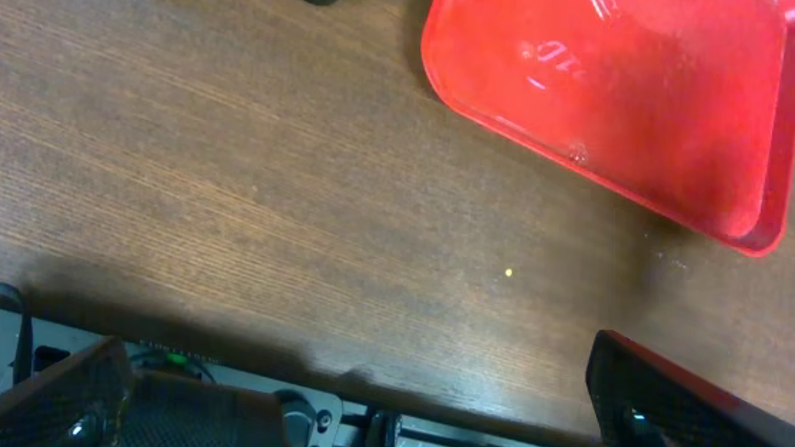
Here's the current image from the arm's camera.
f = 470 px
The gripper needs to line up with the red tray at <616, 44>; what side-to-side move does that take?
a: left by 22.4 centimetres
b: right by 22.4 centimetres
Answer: b
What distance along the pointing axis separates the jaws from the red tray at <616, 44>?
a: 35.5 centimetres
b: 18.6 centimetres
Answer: a
